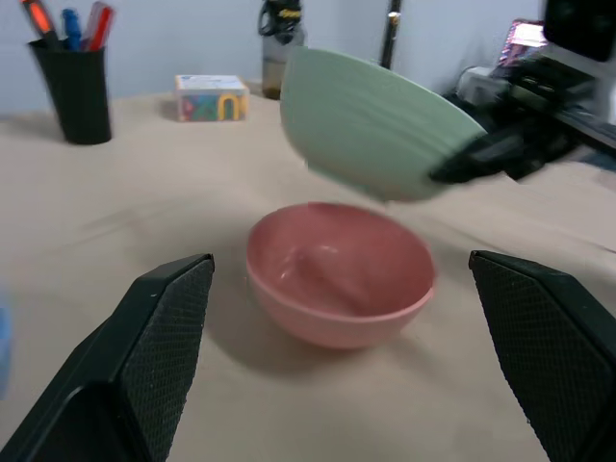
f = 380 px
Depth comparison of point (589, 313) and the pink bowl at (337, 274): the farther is the pink bowl at (337, 274).
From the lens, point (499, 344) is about 0.09 metres away.
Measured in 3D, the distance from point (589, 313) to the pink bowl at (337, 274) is 0.25 metres.
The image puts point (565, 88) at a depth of 0.21 metres.
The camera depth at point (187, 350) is 0.08 metres.
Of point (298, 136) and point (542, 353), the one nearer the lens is point (542, 353).
